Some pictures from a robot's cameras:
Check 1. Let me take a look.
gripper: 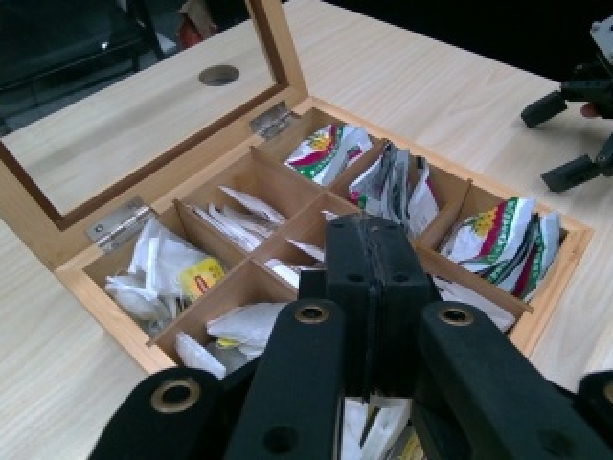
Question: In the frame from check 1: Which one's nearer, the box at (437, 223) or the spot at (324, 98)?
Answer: The box at (437, 223).

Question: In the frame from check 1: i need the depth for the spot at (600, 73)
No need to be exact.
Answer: Approximately 37 cm.

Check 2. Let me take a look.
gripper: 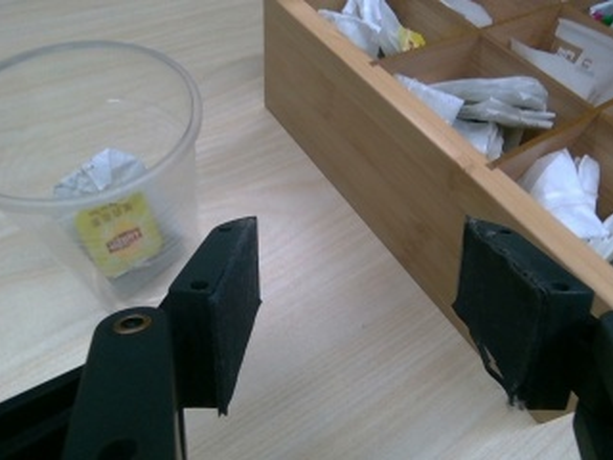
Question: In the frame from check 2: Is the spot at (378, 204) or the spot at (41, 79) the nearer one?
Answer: The spot at (41, 79).

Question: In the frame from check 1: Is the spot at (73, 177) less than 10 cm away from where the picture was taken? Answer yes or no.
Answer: No.

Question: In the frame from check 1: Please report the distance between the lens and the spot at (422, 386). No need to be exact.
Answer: Approximately 8 cm.

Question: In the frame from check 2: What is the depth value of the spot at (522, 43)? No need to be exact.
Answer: Approximately 23 cm.

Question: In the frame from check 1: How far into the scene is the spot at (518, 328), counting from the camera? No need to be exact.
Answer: Approximately 21 cm.

